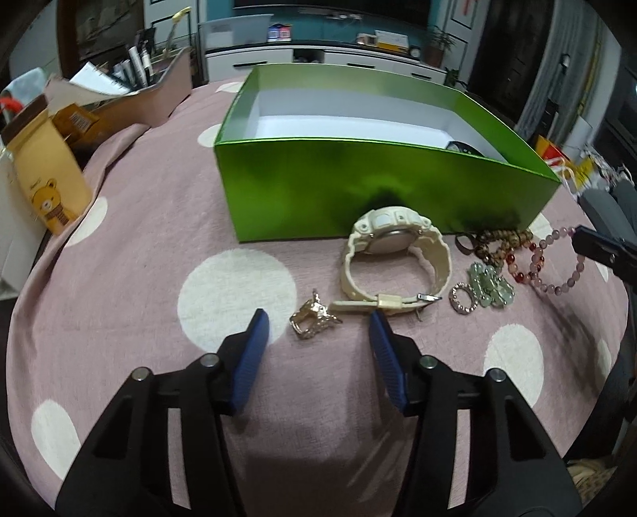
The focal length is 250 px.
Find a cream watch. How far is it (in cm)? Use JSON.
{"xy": [392, 228], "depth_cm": 12.7}
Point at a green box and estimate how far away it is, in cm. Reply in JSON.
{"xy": [315, 146], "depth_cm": 10.5}
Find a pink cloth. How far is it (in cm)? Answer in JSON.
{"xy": [319, 442], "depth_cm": 9.0}
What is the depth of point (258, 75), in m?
0.220
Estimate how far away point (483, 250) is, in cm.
16.0
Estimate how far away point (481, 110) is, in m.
0.216
